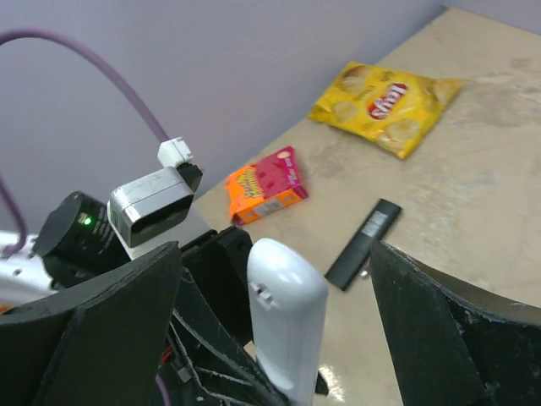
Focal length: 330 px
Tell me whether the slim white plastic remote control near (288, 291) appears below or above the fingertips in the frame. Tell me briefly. The slim white plastic remote control near (288, 291) appears below the fingertips in the frame.
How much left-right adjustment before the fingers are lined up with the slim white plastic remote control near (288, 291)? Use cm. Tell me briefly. Should be 0.6 cm right.
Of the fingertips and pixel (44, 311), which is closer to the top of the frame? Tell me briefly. The fingertips are closer to the top edge than pixel (44, 311).
